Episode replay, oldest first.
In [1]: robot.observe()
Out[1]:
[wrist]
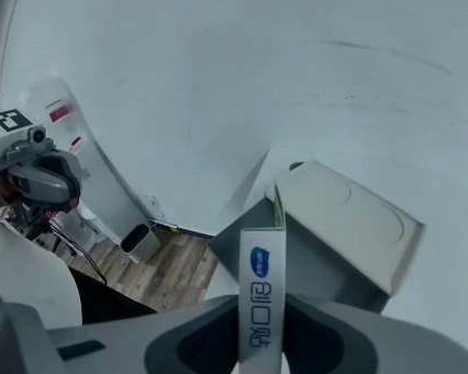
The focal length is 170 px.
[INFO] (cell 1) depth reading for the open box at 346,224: 19 centimetres.
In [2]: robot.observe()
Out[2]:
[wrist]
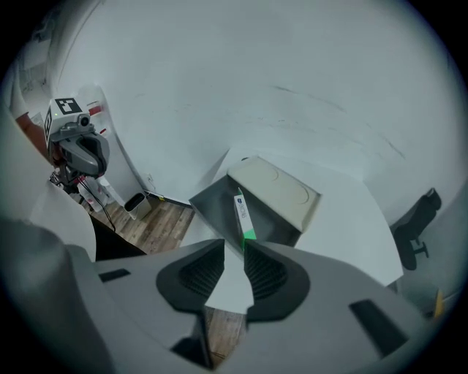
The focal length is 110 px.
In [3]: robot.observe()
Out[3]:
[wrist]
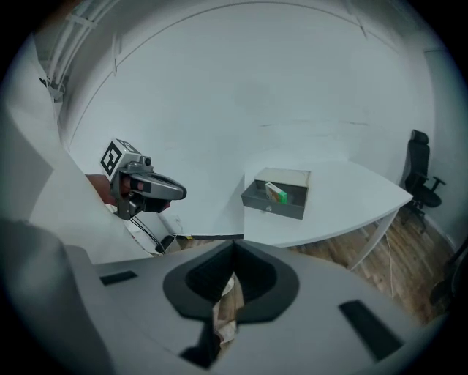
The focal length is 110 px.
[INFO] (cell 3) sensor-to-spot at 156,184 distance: 17 centimetres.
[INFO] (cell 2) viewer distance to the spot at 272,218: 25 centimetres.
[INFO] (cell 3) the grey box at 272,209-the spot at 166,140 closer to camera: The grey box at 272,209.
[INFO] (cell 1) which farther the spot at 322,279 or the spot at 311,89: The spot at 311,89.
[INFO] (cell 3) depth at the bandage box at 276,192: 36 centimetres.
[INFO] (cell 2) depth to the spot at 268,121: 42 centimetres.
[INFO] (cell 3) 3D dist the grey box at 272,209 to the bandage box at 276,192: 6 centimetres.
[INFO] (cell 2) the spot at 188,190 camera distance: 88 centimetres.
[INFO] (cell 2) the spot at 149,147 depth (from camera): 65 centimetres.
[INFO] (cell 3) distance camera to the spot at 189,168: 81 centimetres.
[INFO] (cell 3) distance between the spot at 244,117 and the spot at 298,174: 47 centimetres.
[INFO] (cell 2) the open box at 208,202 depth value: 28 centimetres.
